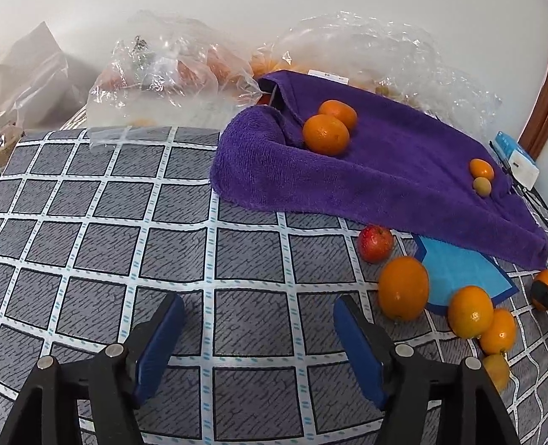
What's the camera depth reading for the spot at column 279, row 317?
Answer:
Approximately 120mm.
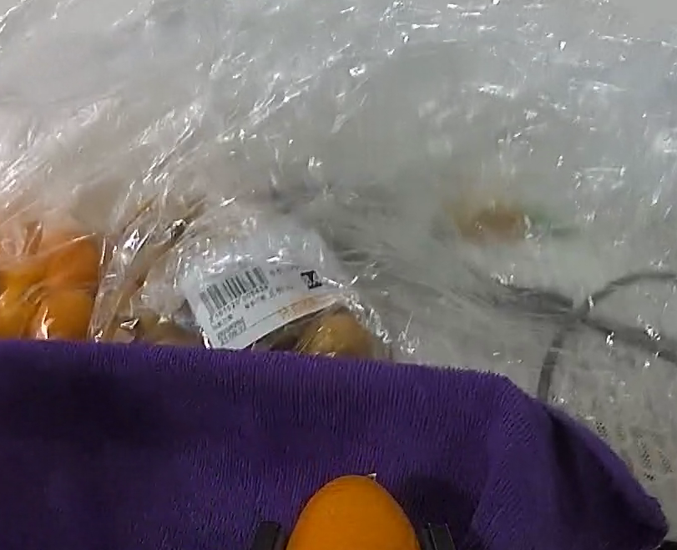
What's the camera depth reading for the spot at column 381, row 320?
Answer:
Approximately 168mm.
